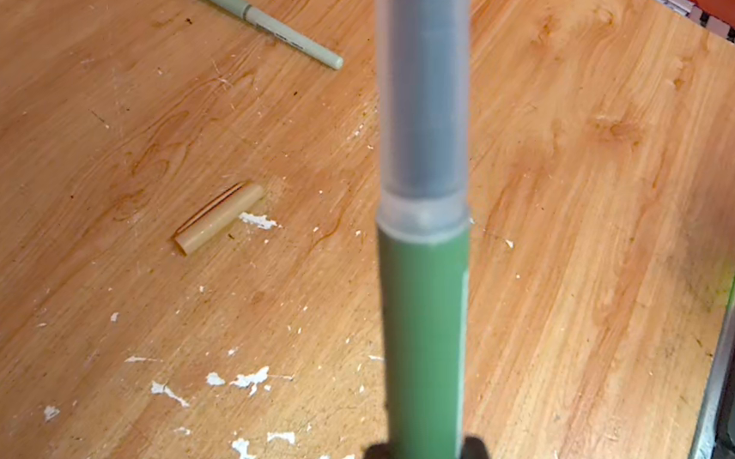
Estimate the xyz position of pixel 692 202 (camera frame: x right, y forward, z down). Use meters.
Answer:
(0.246, 0.420, -0.020)

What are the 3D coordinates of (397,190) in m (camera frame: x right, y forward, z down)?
(0.004, 0.072, -0.005)

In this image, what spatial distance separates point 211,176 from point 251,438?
0.15 meters

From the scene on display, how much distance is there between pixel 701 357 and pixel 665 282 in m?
0.05

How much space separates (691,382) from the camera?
368 mm

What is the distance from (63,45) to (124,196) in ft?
0.41

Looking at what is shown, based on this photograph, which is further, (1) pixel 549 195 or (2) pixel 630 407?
(1) pixel 549 195

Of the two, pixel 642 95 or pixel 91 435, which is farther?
pixel 642 95

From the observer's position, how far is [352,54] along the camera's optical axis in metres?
0.44

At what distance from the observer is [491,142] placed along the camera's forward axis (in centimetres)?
41.9

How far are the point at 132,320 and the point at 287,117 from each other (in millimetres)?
156

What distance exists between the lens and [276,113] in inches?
16.09

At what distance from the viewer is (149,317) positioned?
1.140 feet

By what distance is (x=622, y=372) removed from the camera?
1.199ft

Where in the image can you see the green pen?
[426,341]

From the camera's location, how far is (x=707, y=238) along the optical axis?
0.41 m

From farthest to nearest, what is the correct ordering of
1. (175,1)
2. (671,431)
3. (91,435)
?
(175,1), (671,431), (91,435)

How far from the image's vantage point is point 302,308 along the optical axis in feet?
1.18
